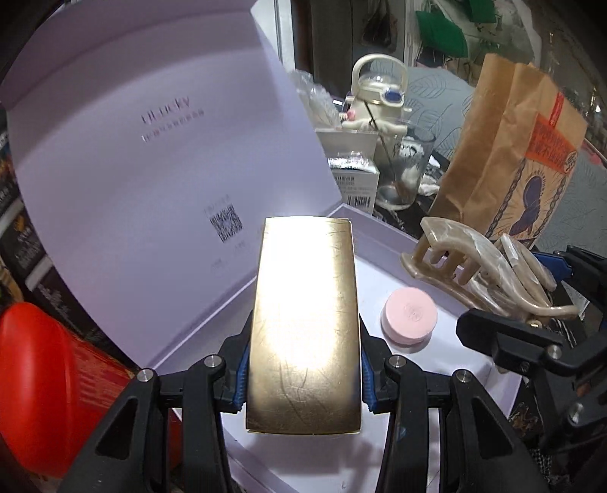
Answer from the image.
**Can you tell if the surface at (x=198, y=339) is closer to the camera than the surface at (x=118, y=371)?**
No.

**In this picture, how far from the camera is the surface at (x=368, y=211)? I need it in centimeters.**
27.4 centimetres.

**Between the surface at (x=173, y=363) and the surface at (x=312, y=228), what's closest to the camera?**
The surface at (x=312, y=228).

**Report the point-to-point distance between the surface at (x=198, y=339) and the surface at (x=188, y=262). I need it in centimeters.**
5.7 centimetres.

